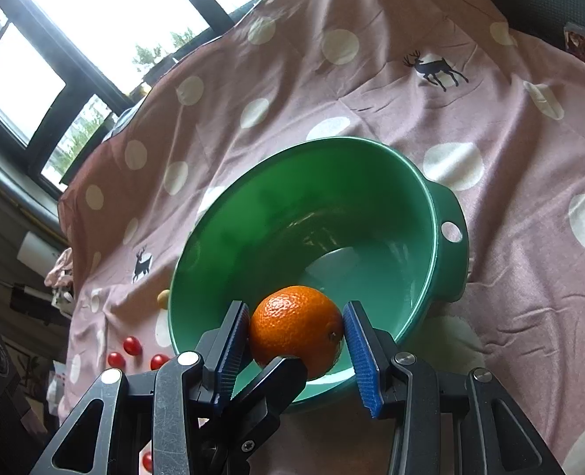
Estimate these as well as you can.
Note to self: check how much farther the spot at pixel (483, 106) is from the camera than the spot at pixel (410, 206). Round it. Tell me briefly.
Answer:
Roughly 0.07 metres.
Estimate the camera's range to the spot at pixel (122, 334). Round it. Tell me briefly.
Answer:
It's roughly 0.35 metres from the lens.
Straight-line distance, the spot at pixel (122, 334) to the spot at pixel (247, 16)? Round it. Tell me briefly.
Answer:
0.65 metres or so.
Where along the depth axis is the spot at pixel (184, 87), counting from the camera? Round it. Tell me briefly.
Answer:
The spot at pixel (184, 87) sits about 0.48 metres away.
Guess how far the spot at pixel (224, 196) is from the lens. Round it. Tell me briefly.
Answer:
The spot at pixel (224, 196) sits about 0.24 metres away.
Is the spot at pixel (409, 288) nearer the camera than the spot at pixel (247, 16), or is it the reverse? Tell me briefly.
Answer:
The spot at pixel (409, 288).
